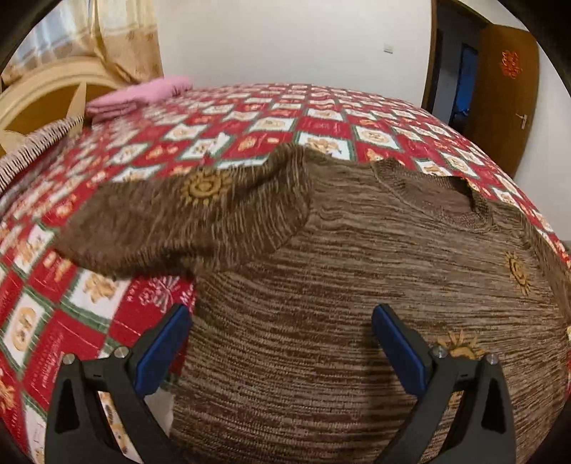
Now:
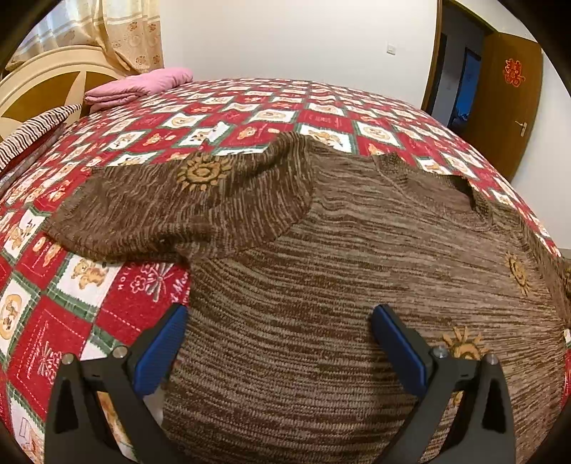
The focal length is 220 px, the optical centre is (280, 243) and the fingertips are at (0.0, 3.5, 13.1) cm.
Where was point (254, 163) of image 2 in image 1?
[254, 176]
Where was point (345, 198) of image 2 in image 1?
[343, 208]
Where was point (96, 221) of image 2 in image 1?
[104, 237]
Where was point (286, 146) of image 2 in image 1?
[284, 157]
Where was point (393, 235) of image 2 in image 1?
[390, 242]
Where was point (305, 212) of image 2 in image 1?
[303, 224]
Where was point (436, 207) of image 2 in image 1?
[434, 211]
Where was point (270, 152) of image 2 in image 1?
[269, 164]
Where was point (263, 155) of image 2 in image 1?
[262, 168]
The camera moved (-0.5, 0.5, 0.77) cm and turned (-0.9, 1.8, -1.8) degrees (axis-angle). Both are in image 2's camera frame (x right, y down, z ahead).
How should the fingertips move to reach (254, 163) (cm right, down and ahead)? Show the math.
Same point in image 1: (254, 176)
Lens distortion: small
Corrected for the turn = (254, 176) rotated by (0.9, -1.8, 1.8) degrees = (249, 171)
Parallax in y = 171 − 163 = 8 px, too small to triangulate
Depth ≈ 17.4 cm
Right of the camera ≈ -2.1 cm
Down from the camera ≈ -6.7 cm
From the fingertips = (right, down, depth) − fingertips = (-2.1, -6.7, 17.4) − (0.0, 3.5, 13.1) = (-2.1, -10.2, 4.3) cm
Is that point where the fingertips would close? no
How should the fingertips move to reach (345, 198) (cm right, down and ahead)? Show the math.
Same point in image 1: (343, 208)
Lens distortion: small
Corrected for the turn = (343, 208) rotated by (0.9, -1.8, 1.8) degrees = (337, 207)
Parallax in y = 207 − 198 = 9 px, too small to triangulate
Depth ≈ 16.3 cm
Right of the camera ≈ 5.1 cm
Down from the camera ≈ -3.5 cm
From the fingertips = (right, down, depth) − fingertips = (5.1, -3.5, 16.3) − (0.0, 3.5, 13.1) = (5.1, -7.0, 3.2) cm
Is that point where the fingertips would close? no
